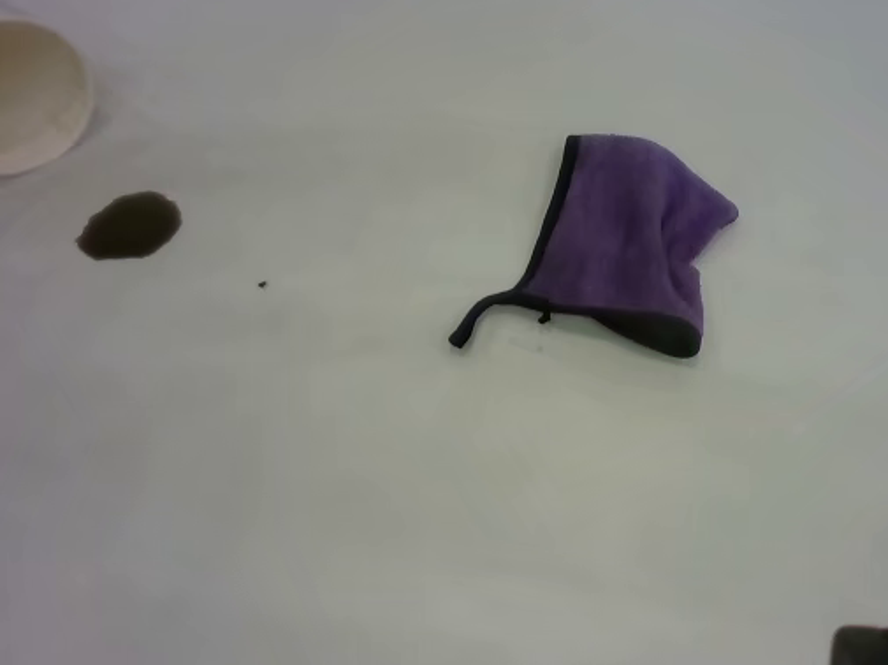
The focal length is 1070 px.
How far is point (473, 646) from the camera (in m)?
0.478
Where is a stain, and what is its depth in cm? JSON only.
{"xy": [129, 224], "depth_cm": 58.2}
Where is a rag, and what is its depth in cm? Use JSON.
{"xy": [632, 241], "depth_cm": 57.0}
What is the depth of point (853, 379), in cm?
55.6
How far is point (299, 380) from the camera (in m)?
0.540
